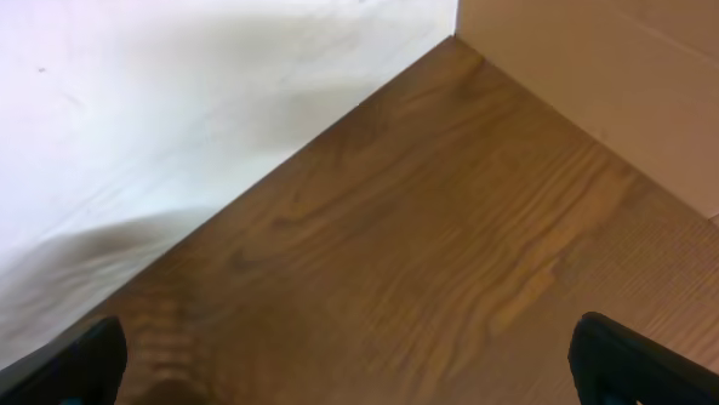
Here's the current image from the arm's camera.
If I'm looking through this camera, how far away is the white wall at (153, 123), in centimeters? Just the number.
38.3
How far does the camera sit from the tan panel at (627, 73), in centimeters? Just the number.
41.8
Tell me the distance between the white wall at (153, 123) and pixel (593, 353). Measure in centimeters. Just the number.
40.6
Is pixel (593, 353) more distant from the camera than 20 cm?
no
